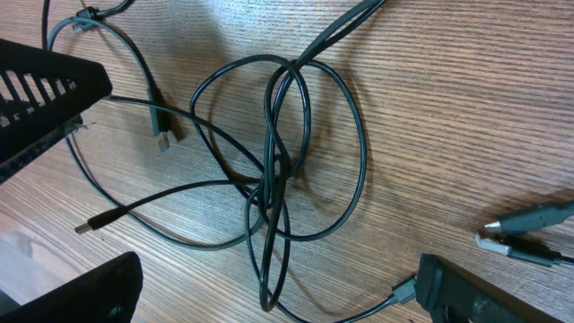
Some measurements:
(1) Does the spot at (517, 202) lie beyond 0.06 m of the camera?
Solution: Yes.
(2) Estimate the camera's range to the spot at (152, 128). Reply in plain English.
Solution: Roughly 0.241 m from the viewpoint.
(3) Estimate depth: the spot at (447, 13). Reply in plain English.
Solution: Approximately 0.134 m.
